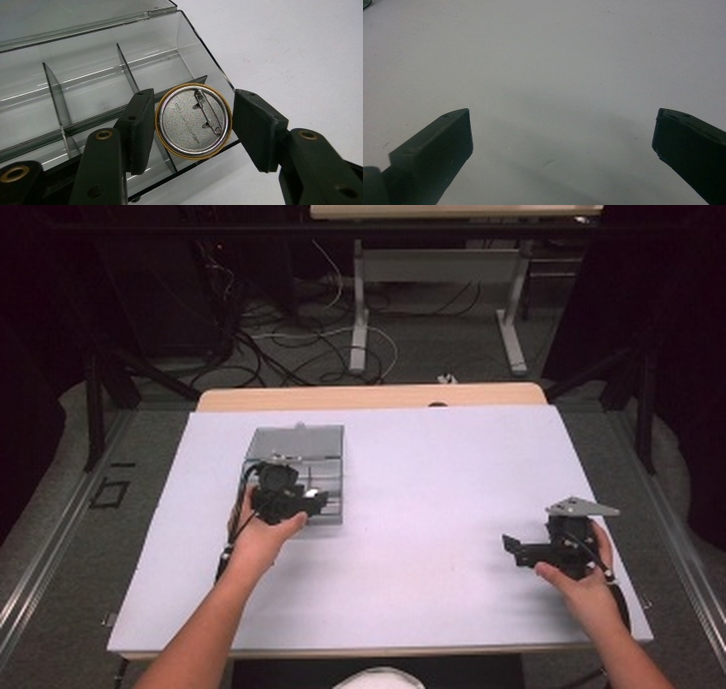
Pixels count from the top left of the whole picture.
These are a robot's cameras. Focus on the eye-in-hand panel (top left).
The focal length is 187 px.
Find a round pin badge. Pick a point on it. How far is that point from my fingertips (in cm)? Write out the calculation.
Where the fingertips would meet: pixel (198, 106), depth ≈ 11.2 cm
Round pin badge: pixel (194, 122), depth ≈ 9.8 cm
Ahead = object depth − fingertip depth = 9.8 − 11.2 = -1.4 cm
Right of the fingertips ≈ -0.3 cm
Down from the fingertips ≈ 0.9 cm
Straight-line distance = √(ahead² + right² + down²) = √((-1.4)² + (-0.3)² + 0.9²) = 1.7 cm
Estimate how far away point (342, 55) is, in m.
0.24
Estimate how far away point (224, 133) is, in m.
0.10
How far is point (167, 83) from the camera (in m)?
0.18
